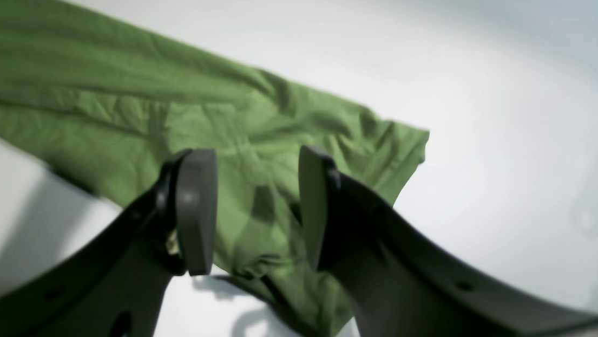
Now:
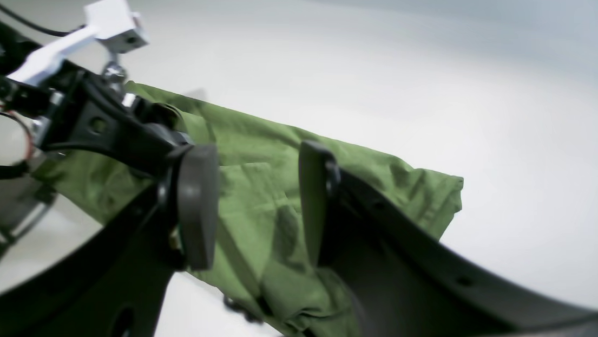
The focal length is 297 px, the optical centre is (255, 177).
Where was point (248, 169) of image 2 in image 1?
[209, 111]
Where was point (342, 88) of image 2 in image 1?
[316, 29]
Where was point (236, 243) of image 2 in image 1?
hidden
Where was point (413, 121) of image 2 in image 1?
[388, 69]
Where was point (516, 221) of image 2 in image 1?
[475, 175]
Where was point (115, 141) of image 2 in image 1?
moved
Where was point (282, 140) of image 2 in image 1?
[247, 82]
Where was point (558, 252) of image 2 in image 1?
[510, 206]
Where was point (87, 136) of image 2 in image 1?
moved
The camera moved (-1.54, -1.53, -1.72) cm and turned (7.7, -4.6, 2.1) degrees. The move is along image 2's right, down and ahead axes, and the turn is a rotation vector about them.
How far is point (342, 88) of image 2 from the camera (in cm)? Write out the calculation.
Match in image 1: (316, 29)
Lens distortion: small
Corrected for the turn = (316, 29) rotated by (-7.7, 4.6, -2.1) degrees = (333, 71)
Disparity in y = 71 - 88 = -17 px
Pixels from centre = 71 - 177 = -106 px
Depth = (focal length * move down - pixels from centre * move ahead) / disparity = (297 * (-1.53) - (-106) * (-1.72)) / (-17) = (-454.41 - 182.32) / (-17) = -636.73 / (-17) = 37.5 cm
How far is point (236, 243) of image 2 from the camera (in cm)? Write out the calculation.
Match in image 1: hidden, so can't triangulate
Depth by eye: about 29.2 cm
